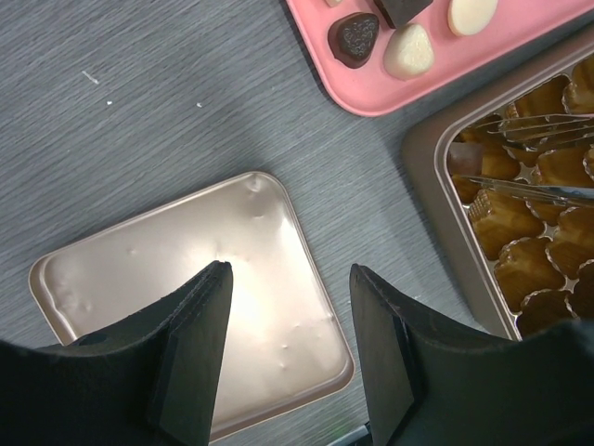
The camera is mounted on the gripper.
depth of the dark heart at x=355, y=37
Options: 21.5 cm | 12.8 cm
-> 21.5 cm
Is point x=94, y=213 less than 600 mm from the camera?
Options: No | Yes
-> Yes
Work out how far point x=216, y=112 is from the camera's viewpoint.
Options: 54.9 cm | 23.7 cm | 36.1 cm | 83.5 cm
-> 23.7 cm
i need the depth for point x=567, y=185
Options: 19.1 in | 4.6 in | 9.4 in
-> 9.4 in
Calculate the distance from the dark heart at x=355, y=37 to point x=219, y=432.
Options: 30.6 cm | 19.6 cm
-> 30.6 cm
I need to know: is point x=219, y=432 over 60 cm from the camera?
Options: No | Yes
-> No
